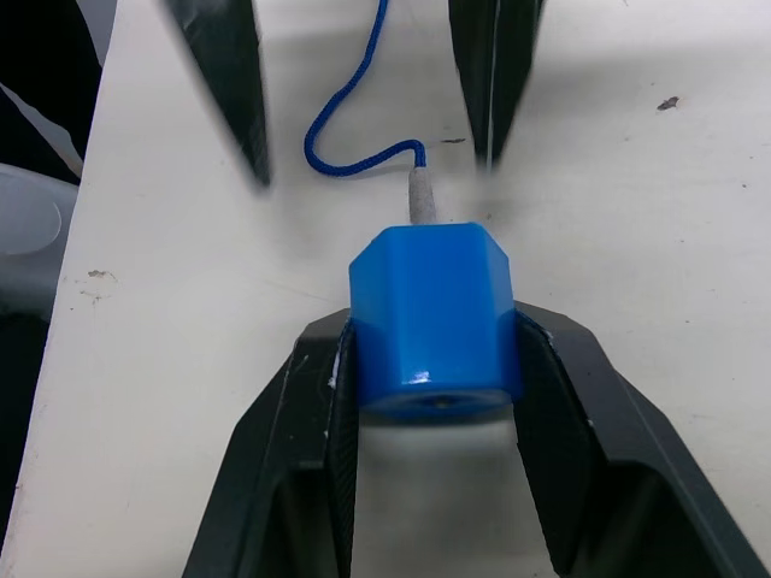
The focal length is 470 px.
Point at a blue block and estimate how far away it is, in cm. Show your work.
Position in the image: (431, 298)
Endpoints: (354, 327), (514, 313)
Span in the image = sqrt((514 - 354)**2 + (327 - 313)**2) = 161 px
Real span ~ 2.9 cm
Depth = focal length * real span / span in the image = 470 * 2.9 / 161 = 8.5 cm
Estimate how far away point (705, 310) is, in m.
0.10
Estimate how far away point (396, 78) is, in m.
0.13
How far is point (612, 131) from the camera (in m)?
0.12
